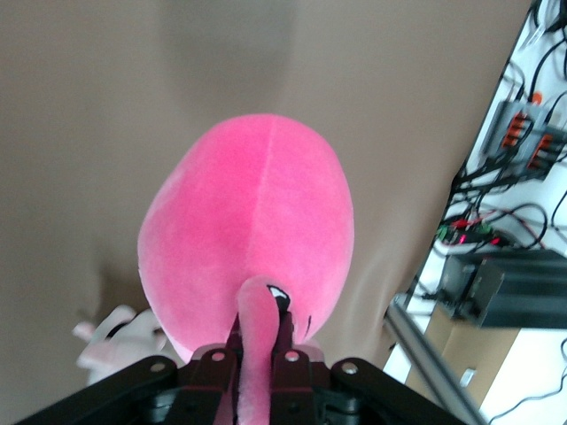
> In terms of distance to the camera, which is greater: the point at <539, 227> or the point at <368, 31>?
The point at <539, 227>
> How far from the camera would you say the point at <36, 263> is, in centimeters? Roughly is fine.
Around 55cm
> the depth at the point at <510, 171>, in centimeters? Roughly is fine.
Around 60cm
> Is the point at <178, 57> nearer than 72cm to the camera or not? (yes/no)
Yes
